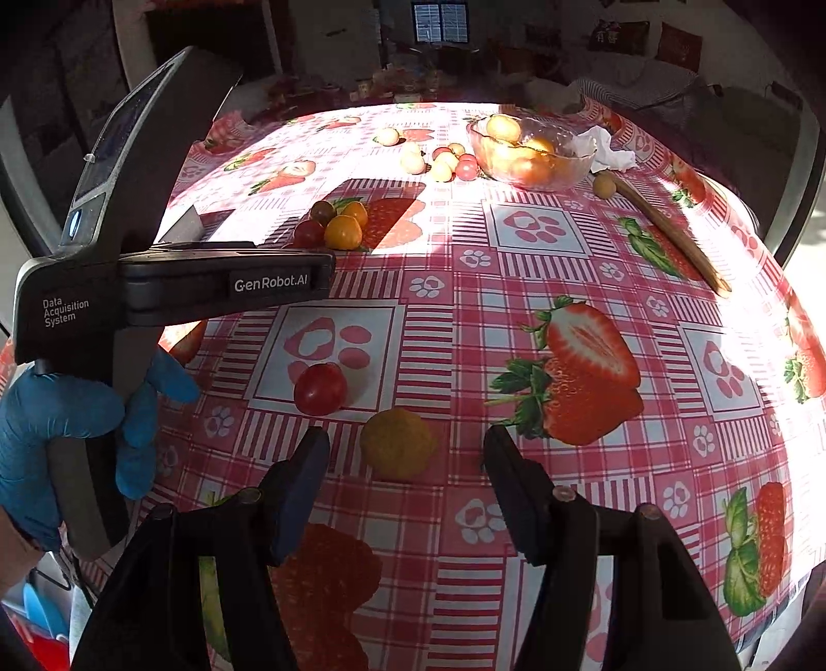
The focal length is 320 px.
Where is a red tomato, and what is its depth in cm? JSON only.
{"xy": [319, 392], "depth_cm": 12.6}
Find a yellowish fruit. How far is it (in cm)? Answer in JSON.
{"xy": [397, 441], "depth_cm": 11.0}
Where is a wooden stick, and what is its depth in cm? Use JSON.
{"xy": [635, 194], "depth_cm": 23.4}
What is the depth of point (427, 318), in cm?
16.4
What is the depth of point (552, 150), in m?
0.25
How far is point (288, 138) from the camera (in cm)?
43.2
